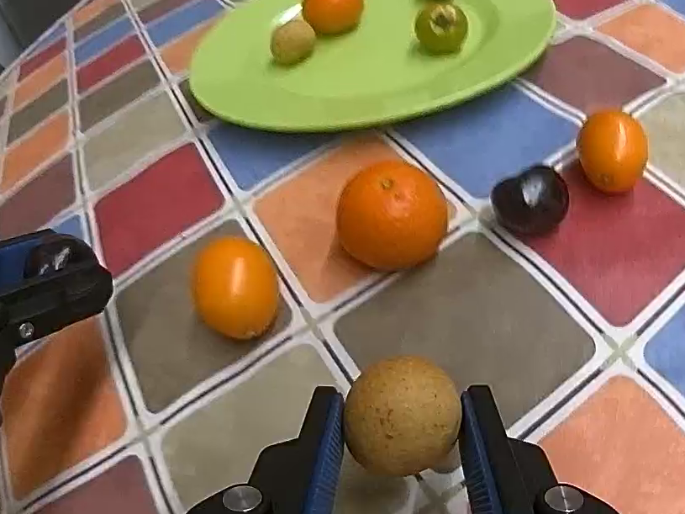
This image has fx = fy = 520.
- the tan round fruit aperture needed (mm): 27
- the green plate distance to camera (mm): 252
